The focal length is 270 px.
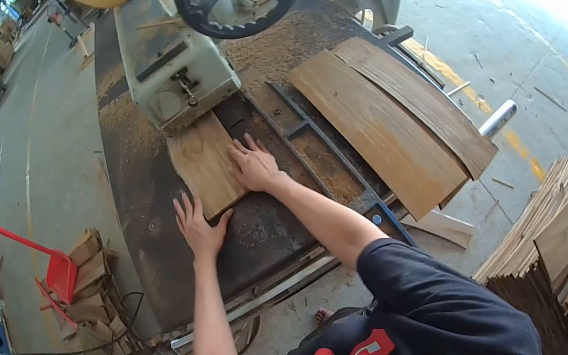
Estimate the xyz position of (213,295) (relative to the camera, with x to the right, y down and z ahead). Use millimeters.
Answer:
(-134, 226, 475)

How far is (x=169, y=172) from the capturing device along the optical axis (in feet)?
2.451

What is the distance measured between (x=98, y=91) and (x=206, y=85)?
742 mm

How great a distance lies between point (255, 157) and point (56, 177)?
267.8 cm

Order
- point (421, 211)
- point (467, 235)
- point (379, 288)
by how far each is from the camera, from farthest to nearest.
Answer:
point (467, 235), point (421, 211), point (379, 288)

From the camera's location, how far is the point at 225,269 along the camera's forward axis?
0.615 meters

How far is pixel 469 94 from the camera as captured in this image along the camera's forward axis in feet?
4.883

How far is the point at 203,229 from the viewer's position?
579 mm

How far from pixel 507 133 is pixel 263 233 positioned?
5.598 feet

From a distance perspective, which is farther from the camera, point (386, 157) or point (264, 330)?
point (264, 330)

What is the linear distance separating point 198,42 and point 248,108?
250 millimetres

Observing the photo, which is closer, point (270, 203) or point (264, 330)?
point (270, 203)

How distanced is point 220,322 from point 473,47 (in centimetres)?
236.6

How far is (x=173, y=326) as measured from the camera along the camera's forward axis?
24.72 inches

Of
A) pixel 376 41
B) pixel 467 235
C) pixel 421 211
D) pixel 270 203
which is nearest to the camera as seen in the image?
pixel 421 211

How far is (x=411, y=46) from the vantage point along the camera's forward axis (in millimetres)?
1719

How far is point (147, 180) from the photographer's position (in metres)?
0.750

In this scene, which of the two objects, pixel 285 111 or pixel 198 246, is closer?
pixel 198 246

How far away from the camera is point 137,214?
2.334 feet

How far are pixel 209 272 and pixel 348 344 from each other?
304mm

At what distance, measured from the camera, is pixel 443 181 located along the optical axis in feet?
1.682

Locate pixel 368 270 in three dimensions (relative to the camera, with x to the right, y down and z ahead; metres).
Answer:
(0.104, 0.114, 0.312)

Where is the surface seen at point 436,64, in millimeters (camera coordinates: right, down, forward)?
(1090, -812, 1610)
